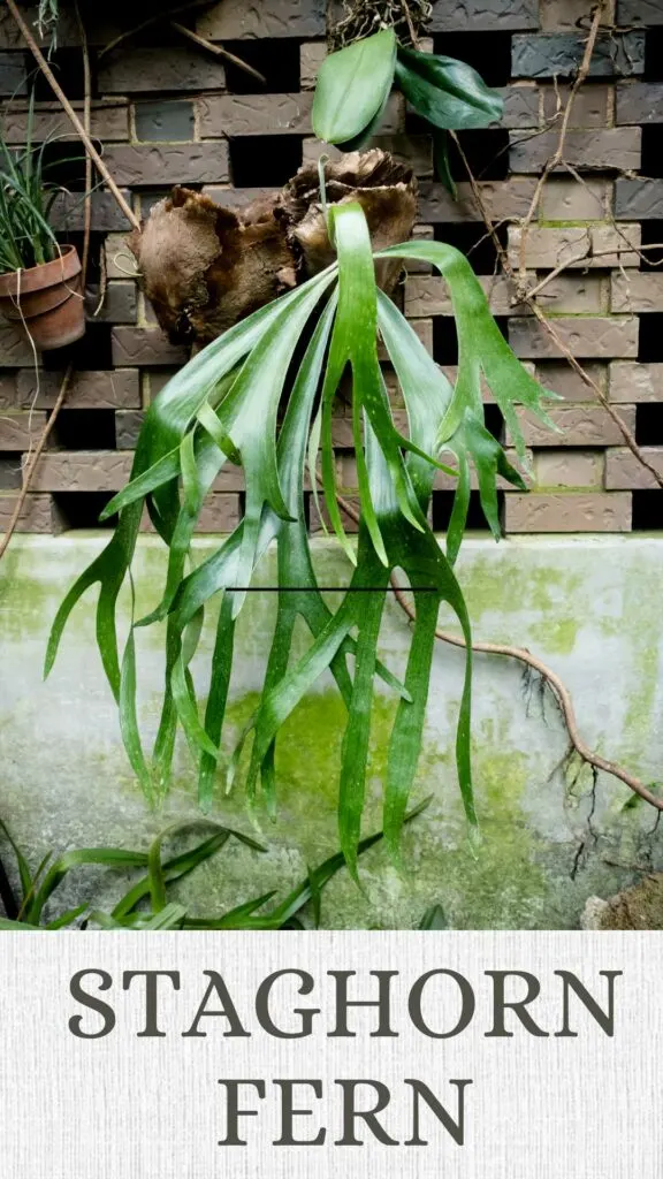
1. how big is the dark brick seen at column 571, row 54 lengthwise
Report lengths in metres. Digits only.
0.21
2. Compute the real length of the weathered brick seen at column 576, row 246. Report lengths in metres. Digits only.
0.21
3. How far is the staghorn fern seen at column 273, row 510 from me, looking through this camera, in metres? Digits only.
1.92
